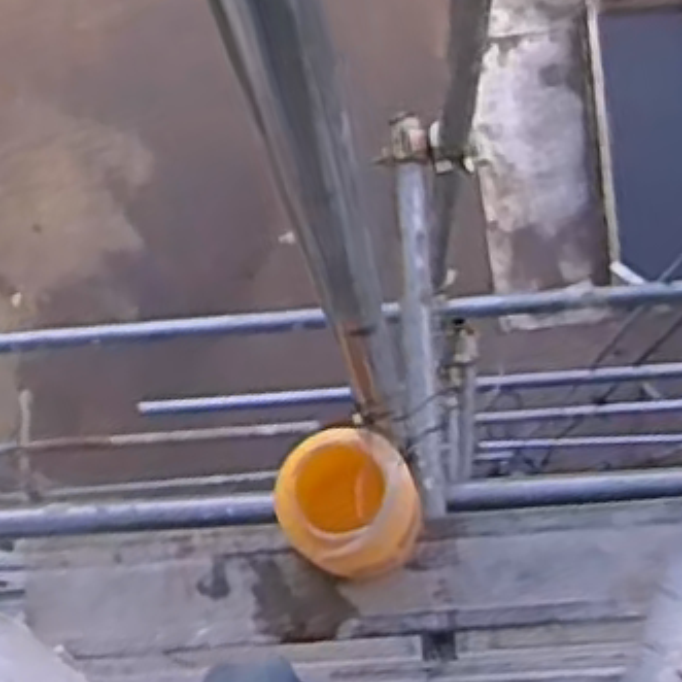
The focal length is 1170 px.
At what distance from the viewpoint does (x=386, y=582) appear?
1532 millimetres

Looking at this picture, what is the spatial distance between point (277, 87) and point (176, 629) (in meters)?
1.108

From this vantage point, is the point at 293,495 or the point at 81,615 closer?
the point at 293,495

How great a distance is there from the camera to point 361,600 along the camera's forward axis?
152.9cm

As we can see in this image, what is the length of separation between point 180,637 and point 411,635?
0.299 m

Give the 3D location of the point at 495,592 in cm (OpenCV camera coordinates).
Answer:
(20.3, 33.0, 151.4)

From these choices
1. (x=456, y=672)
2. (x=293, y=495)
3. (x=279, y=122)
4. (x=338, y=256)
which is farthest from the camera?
(x=456, y=672)

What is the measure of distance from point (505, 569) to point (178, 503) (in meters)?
0.476

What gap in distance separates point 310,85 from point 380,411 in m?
0.712

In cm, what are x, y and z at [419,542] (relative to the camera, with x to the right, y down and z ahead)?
(10.5, 27.0, 155.0)

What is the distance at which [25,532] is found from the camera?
1615 mm

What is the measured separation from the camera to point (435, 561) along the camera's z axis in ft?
5.023

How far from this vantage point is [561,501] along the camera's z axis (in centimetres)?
155.8

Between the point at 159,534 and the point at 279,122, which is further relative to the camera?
the point at 159,534

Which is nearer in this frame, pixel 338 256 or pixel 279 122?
pixel 279 122

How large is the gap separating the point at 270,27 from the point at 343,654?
3.775ft

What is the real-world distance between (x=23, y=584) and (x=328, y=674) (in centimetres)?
41.1

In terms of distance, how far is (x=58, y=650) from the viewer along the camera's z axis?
1475 mm

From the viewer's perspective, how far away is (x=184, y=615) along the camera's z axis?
1522mm

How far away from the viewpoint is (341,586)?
1.538 m

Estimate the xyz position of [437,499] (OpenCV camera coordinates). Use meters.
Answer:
(0.134, 0.219, 1.599)

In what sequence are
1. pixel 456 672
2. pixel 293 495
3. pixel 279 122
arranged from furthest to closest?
pixel 456 672
pixel 293 495
pixel 279 122

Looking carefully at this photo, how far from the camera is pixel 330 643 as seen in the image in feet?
4.976
